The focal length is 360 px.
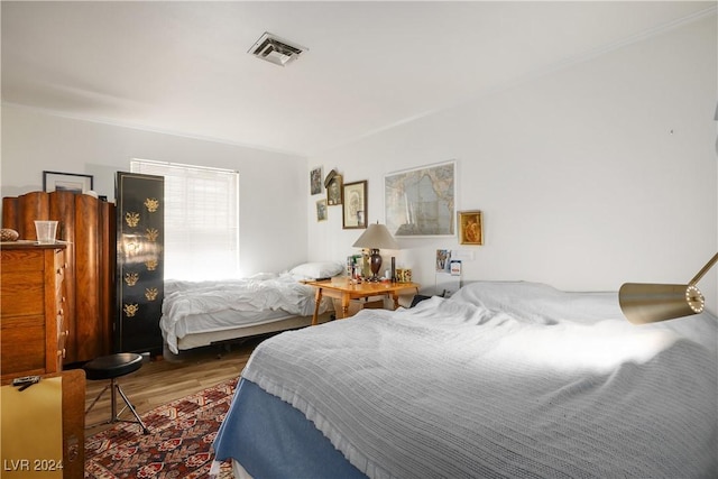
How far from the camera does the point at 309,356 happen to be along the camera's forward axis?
60.3 inches

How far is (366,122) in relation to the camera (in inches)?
154

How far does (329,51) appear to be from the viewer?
7.86ft

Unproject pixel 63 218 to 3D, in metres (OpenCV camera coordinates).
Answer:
(-2.59, -0.19, 3.12)

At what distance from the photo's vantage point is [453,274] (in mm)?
3285

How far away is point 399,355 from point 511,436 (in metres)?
0.67

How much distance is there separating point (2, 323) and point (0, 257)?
26 centimetres

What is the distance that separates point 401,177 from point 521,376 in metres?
2.77

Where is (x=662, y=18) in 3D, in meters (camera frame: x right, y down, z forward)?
(1.76, -1.28, 2.06)

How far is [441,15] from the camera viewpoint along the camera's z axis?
2012 millimetres

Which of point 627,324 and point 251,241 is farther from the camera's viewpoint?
point 251,241

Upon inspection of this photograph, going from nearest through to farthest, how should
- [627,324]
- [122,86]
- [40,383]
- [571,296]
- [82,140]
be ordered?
[40,383], [627,324], [571,296], [122,86], [82,140]

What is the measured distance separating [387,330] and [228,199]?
354 cm

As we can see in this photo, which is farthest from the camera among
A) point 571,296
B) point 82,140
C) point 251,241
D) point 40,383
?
point 251,241

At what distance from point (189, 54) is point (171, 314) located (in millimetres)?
2251

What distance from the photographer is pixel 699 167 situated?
6.59ft

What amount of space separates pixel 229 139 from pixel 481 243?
11.1 feet

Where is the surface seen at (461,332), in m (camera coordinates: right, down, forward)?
(0.55, 0.50, 1.91)

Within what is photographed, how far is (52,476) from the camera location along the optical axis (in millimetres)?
1415

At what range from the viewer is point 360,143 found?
4395 millimetres

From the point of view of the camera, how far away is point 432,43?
2.30 meters

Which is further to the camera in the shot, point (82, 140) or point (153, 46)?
point (82, 140)
